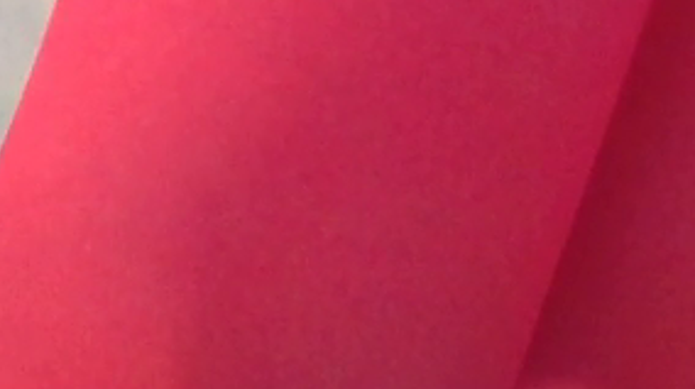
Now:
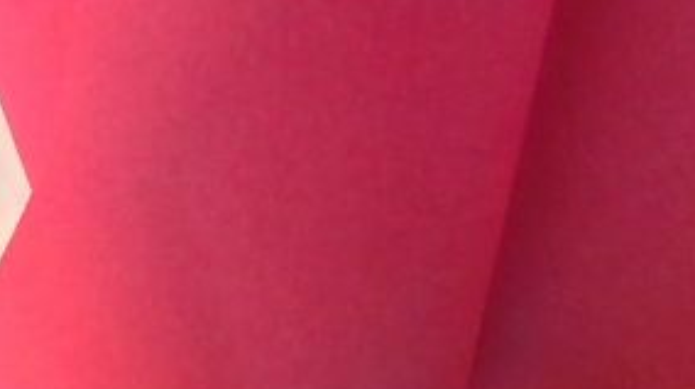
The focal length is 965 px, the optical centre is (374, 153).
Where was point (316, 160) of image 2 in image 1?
[556, 83]
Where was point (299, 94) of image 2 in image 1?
[556, 18]
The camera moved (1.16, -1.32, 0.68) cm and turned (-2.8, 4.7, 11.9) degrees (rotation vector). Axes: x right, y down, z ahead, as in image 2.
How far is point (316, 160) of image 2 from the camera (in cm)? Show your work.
Same point in image 1: (556, 83)
Lens distortion: small
Corrected for the turn = (556, 83) rotated by (2.8, -4.7, -11.9) degrees = (453, 9)
Parallax in y = 9 - 160 = -151 px
Pixels from centre = 9 - 153 = -144 px
Depth = (focal length * move down - pixels from centre * move ahead) / parallax = (965 * (-1.32) - (-144) * 0.68) / (-151) = (-1273.8 - (-97.92)) / (-151) = -1175.88 / (-151) = 7.8 cm
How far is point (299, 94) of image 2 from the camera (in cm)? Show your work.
Same point in image 1: (556, 18)
Lens distortion: small
Corrected for the turn = (556, 18) rotated by (2.8, -4.7, -11.9) degrees = (440, -55)
Parallax in y = -55 - 94 = -149 px
Pixels from centre = -55 - 153 = -208 px
Depth = (focal length * move down - pixels from centre * move ahead) / parallax = (965 * (-1.32) - (-208) * 0.68) / (-149) = (-1273.8 - (-141.44)) / (-149) = -1132.36 / (-149) = 7.6 cm
